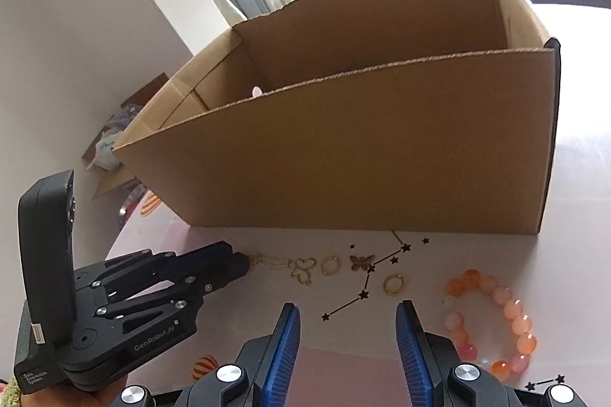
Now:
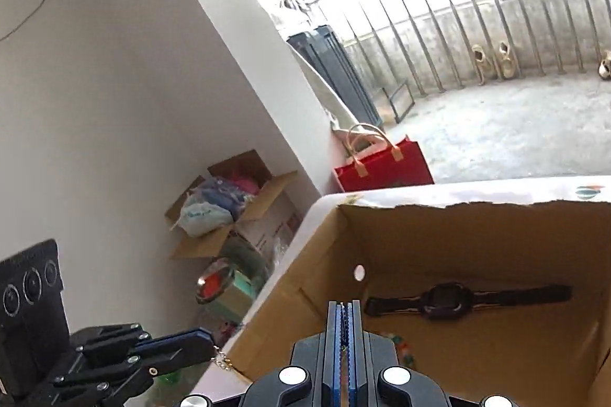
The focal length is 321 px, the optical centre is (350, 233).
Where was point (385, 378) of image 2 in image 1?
on the gripper
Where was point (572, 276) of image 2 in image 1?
[468, 41]
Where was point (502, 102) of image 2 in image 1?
hidden
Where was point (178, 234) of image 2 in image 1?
[96, 172]
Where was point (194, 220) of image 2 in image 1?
[109, 150]
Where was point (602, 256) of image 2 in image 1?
[491, 10]
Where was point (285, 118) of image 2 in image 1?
[193, 36]
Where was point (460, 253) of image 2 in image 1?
[350, 38]
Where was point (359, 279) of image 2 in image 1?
[256, 97]
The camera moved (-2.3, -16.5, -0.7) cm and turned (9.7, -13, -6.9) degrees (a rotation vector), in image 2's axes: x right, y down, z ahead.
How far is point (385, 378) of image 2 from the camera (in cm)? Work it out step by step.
Same point in image 1: it moves with the camera, so can't triangulate
Depth by eye ≈ 7.6 cm
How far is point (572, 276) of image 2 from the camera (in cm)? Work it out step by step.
Same point in image 1: (468, 41)
Lens distortion: too large to triangulate
Depth by eye ≈ 25.1 cm
